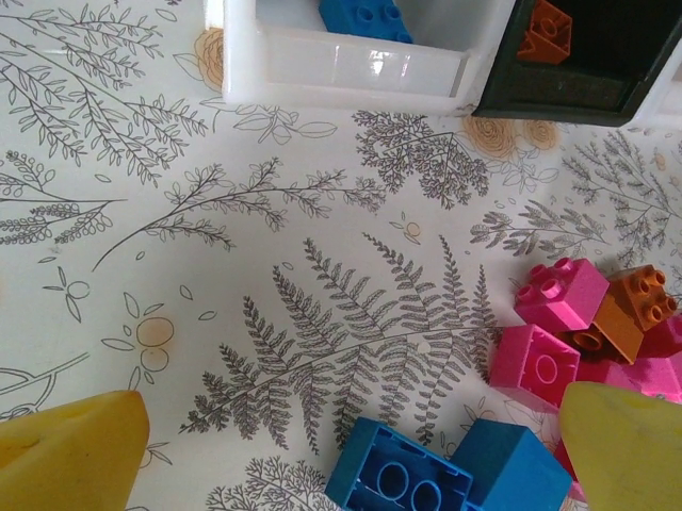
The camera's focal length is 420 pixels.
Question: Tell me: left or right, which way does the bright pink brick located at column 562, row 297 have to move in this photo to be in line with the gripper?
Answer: Left

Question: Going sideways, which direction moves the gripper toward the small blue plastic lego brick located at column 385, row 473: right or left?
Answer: Right

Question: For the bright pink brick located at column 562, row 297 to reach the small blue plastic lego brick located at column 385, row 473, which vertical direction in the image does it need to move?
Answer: Down

